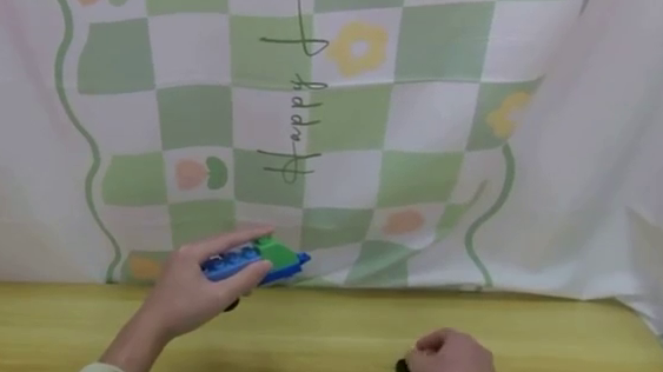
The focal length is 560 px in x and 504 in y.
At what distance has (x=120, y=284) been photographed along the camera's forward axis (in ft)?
2.601

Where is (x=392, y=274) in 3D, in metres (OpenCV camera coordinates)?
(0.076, 0.131, 0.794)

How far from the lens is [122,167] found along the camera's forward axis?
633 millimetres

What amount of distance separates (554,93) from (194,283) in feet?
1.507

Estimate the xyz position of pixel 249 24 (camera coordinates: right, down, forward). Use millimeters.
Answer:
(-78, -174, 536)

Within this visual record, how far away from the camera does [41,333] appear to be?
26.24 inches

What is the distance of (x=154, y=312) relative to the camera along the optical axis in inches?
18.07

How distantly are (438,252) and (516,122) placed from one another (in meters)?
0.227

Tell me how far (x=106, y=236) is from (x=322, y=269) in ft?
0.969

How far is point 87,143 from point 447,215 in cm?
44.7

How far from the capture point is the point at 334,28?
55.5 centimetres

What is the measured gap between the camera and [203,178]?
671 mm

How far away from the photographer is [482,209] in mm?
772

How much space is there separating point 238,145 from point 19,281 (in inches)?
17.07

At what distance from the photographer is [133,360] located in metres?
0.437

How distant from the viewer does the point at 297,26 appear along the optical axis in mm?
543

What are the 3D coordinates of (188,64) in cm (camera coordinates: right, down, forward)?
(-14.7, -14.0, 56.4)
